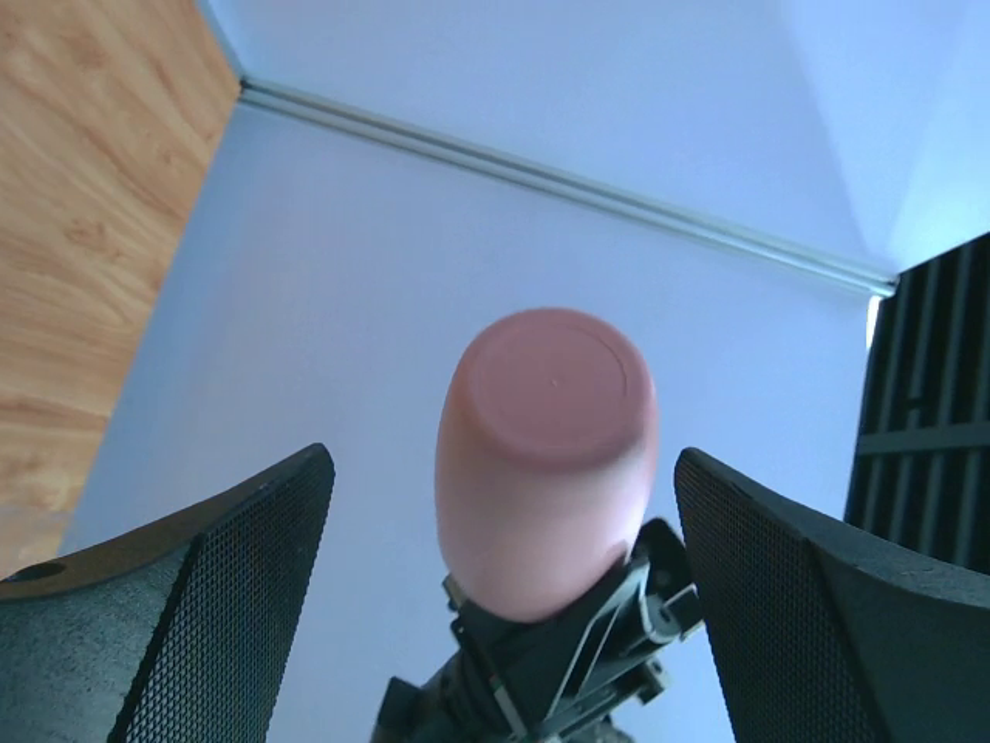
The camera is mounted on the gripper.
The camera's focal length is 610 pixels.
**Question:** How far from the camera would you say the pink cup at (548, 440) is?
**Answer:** 15.1 centimeters

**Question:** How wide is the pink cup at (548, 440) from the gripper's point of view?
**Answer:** 6.3 centimeters

